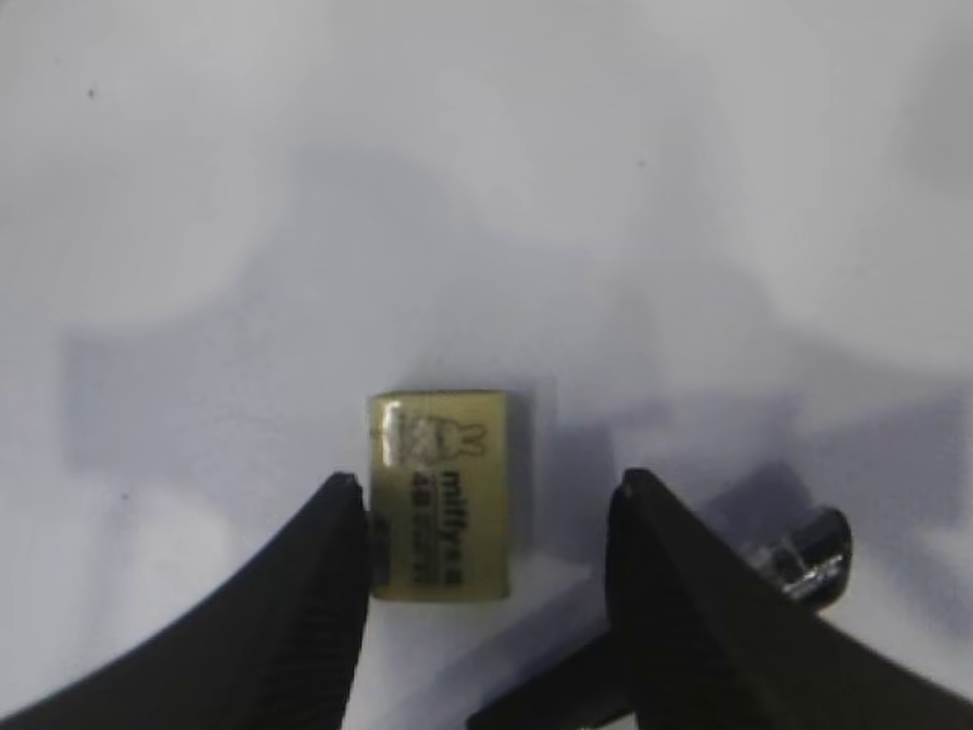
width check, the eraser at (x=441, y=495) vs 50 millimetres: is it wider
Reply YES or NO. NO
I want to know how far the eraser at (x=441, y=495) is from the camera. The camera is 114 millimetres from the eraser at (x=441, y=495).
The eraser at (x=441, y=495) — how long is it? I make the eraser at (x=441, y=495) about 32 millimetres.
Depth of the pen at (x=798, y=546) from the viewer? Approximately 114 millimetres.
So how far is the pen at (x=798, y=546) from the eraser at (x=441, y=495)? That's roughly 55 millimetres.
